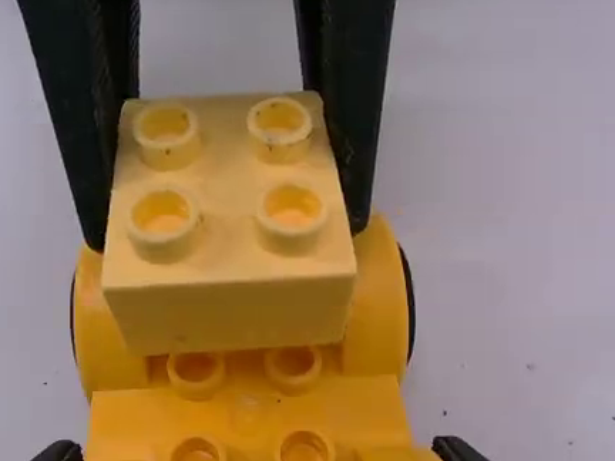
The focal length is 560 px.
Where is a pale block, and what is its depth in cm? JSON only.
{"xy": [229, 315], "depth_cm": 7.5}
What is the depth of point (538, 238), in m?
0.14
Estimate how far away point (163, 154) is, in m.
0.08
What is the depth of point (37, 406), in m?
0.11
